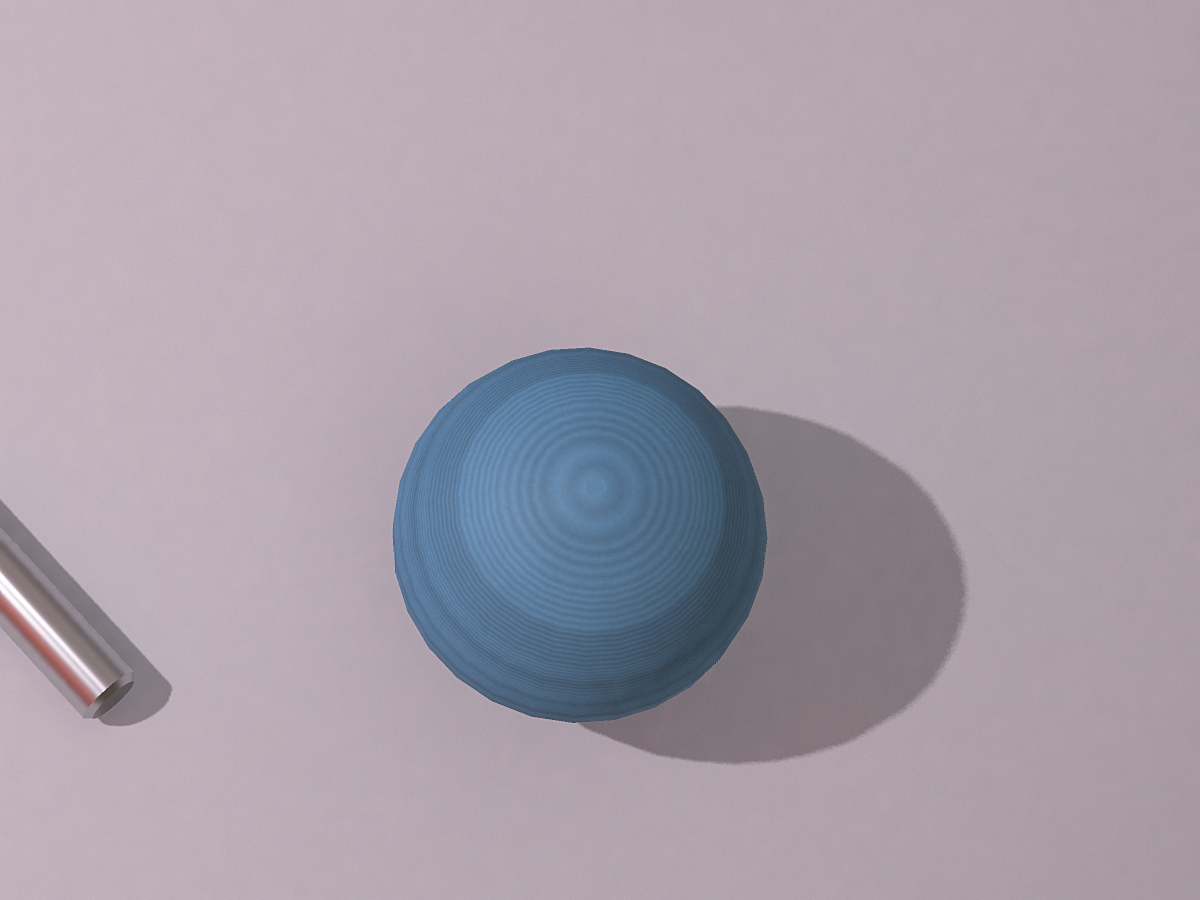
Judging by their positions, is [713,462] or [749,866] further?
[749,866]

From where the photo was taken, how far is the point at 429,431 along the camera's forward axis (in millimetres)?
455

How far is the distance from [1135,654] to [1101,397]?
0.143 feet

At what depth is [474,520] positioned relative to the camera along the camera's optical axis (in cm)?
44.0

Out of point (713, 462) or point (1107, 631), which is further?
point (1107, 631)

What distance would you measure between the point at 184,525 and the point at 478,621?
0.222ft

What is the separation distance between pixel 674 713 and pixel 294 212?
0.340 feet

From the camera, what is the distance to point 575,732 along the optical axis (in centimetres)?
48.4

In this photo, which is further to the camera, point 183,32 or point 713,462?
point 183,32

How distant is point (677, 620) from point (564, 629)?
17 mm

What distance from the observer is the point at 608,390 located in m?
0.446

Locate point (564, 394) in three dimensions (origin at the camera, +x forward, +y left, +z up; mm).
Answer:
(445, 5, 8)

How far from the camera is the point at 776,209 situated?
0.511 meters

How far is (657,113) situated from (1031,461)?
0.280 feet

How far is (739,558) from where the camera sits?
448 mm

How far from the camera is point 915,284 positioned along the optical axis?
510 millimetres

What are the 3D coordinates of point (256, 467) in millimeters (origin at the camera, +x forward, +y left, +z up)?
(491, 55, -3)

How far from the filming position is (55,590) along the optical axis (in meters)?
0.475

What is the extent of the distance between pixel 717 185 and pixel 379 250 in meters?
0.058

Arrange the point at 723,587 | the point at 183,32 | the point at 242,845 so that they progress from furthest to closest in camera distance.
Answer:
the point at 183,32 → the point at 242,845 → the point at 723,587

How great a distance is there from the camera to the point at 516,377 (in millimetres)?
451

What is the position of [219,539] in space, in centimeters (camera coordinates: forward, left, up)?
(48.7, 6.1, -1.4)

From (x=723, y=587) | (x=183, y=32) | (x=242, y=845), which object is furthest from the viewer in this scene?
(x=183, y=32)
